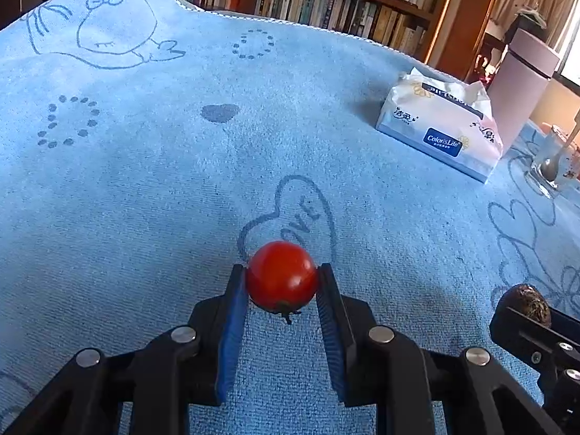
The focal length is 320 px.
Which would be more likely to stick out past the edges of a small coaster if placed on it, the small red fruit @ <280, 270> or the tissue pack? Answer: the tissue pack
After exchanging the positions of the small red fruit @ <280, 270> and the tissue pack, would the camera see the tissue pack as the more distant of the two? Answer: no
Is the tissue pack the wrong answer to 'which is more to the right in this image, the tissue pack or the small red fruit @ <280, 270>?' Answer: no
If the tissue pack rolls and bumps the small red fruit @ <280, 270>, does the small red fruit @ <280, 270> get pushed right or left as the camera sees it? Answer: left
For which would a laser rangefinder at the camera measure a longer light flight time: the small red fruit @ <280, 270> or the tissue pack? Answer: the tissue pack
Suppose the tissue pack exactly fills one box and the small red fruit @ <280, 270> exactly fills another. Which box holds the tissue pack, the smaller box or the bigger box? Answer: the bigger box
